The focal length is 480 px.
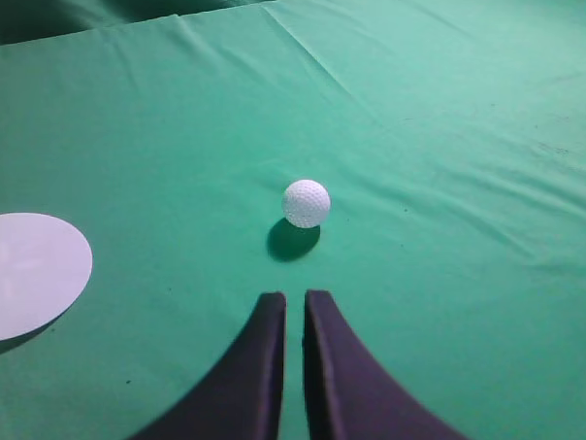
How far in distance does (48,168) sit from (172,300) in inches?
7.84

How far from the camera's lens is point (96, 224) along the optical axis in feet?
1.294

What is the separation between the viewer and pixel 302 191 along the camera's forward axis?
1.209ft

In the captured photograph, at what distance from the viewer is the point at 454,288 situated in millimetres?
360

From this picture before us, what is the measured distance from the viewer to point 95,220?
0.398 m

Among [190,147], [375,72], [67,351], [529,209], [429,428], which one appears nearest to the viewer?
[429,428]

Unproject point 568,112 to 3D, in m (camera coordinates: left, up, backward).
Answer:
(-0.303, 0.119, -0.530)

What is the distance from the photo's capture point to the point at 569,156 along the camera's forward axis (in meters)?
0.475

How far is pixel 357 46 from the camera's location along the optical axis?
0.628m

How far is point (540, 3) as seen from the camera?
2.434 ft

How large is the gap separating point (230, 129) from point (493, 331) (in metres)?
0.308

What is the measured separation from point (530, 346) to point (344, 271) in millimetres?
134

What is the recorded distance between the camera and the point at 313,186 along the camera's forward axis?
37.6cm

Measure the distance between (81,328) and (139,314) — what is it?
1.50 inches

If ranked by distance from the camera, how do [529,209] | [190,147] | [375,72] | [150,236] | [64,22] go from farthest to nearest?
1. [64,22]
2. [375,72]
3. [190,147]
4. [529,209]
5. [150,236]

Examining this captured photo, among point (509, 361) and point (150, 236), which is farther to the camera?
point (150, 236)

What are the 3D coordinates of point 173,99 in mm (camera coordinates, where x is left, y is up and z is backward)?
(134, 134, -528)

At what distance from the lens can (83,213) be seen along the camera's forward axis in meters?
0.404

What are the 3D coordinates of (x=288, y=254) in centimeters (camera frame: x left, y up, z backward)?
(0.3, -2.8, -37.8)

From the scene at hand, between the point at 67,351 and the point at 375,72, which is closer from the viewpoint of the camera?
the point at 67,351

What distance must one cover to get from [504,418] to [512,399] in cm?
1.5

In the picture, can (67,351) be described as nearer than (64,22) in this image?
Yes

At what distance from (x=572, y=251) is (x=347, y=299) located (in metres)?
0.192
